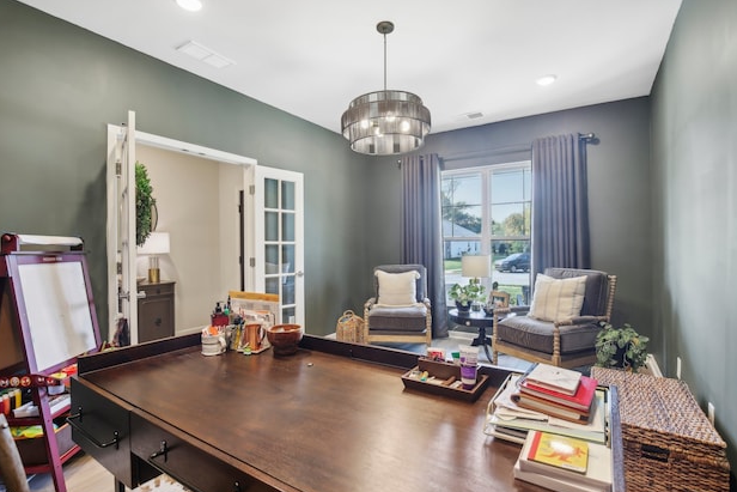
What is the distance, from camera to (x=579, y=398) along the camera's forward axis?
953 mm

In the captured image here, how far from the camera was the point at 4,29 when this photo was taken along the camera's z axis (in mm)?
2265

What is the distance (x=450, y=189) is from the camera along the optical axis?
5.05 metres

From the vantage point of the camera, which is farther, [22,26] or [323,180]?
[323,180]

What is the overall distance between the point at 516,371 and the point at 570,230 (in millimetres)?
3272

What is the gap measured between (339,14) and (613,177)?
3262 millimetres

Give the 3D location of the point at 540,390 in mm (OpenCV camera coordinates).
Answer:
(460, 388, 990)

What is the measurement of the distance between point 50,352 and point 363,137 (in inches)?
84.3

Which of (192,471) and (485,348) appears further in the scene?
(485,348)

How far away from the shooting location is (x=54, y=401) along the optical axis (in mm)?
2224

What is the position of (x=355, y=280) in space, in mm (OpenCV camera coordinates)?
(-181, 498, 5329)

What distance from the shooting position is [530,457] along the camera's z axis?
30.7 inches

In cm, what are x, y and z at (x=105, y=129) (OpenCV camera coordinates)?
(-193, -86, 273)

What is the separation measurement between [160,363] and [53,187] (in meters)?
1.75

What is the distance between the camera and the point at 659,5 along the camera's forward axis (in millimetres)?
2339

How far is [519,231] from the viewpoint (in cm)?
456

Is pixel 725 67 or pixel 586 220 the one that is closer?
pixel 725 67

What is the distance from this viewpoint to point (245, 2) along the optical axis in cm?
234

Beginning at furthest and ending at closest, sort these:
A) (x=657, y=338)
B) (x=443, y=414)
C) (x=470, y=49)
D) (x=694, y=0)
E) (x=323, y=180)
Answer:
(x=323, y=180) → (x=657, y=338) → (x=470, y=49) → (x=694, y=0) → (x=443, y=414)

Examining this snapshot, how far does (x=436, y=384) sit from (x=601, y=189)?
3747mm

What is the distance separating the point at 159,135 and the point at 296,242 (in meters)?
1.77

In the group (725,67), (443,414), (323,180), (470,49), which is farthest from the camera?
(323,180)

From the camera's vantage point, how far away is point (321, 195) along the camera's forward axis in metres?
4.75
